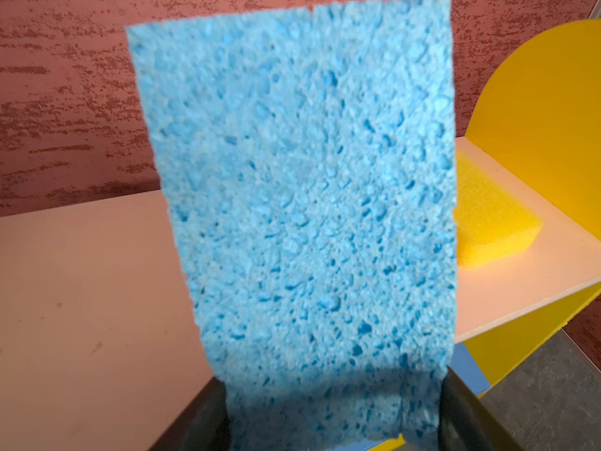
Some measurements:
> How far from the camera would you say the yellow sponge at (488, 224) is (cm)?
19.6cm
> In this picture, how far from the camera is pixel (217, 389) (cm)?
8.5cm
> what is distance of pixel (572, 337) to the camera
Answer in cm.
59.4cm
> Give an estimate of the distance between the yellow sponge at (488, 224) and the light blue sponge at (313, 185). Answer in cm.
18.7cm
